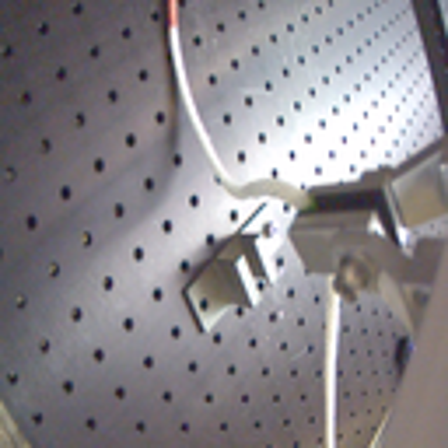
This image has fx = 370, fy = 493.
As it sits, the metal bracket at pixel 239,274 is 2.8 cm tall.
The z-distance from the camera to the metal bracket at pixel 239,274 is 25.1 cm.
